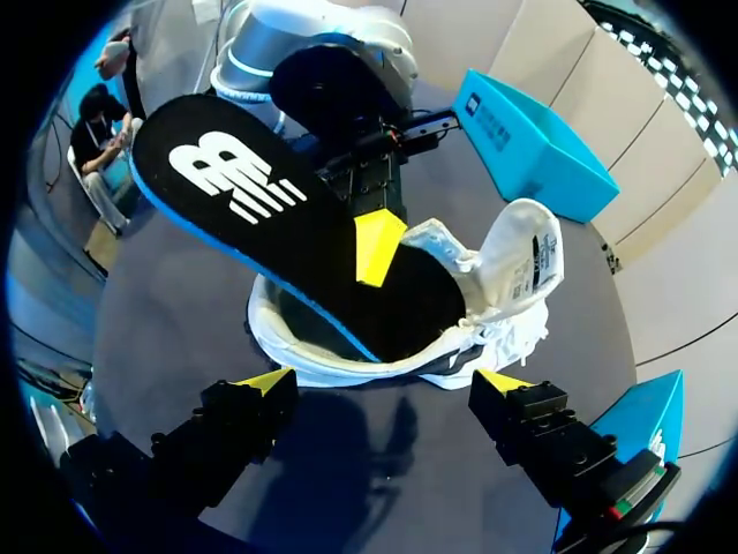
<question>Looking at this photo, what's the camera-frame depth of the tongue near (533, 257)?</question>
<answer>12.0 centimeters</answer>
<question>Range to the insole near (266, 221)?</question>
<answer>7.8 centimeters</answer>
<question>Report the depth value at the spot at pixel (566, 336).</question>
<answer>28.4 centimeters</answer>
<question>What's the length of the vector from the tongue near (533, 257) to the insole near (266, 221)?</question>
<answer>13.3 centimeters</answer>
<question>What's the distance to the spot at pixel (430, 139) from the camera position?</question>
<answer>13.5 centimeters</answer>
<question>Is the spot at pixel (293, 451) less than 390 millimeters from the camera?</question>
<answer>yes</answer>
